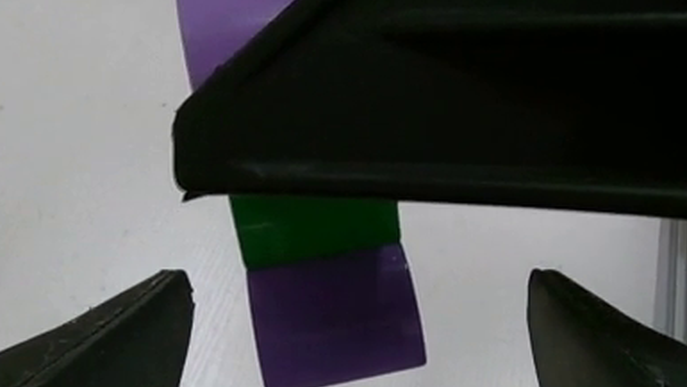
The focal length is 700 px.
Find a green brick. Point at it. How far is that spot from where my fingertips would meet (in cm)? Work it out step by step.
Where the fingertips would meet: at (354, 285), depth ≈ 14.9 cm
Green brick: at (282, 230), depth ≈ 12.5 cm
Forward = object depth − fingertip depth = 12.5 − 14.9 = -2.4 cm
Right of the fingertips ≈ -1.2 cm
Down from the fingertips ≈ -1.2 cm
Distance = √(forward² + right² + down²) = √((-2.4)² + (-1.2)² + (-1.2)²) = 2.9 cm
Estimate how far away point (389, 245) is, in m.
0.13
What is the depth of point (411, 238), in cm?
54.1
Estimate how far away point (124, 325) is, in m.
0.11
